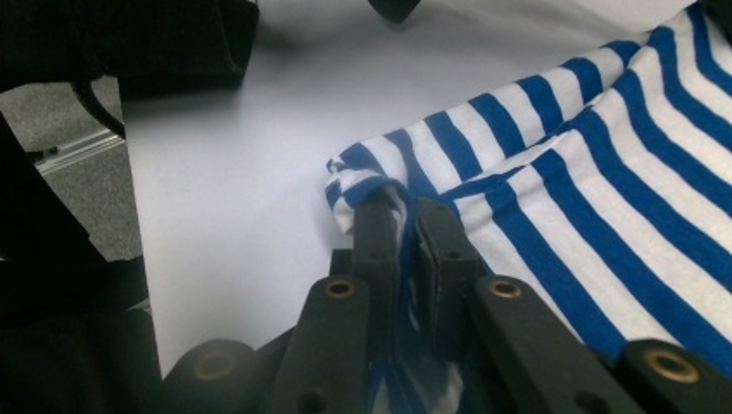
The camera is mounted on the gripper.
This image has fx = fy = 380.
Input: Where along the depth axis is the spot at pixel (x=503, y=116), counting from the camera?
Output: 0.138 meters
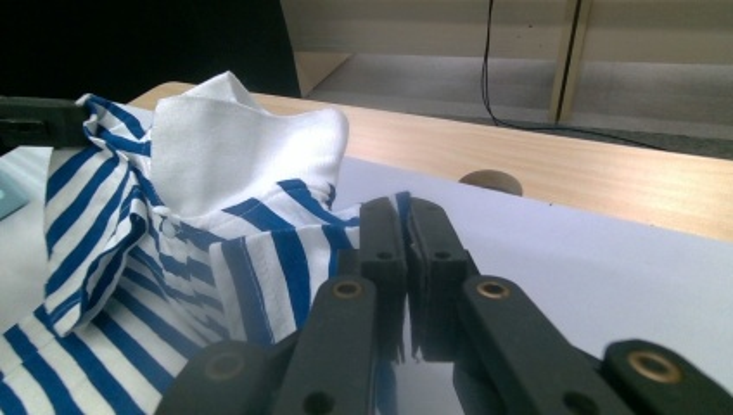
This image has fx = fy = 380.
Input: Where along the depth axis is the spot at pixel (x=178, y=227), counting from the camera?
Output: 0.158 meters
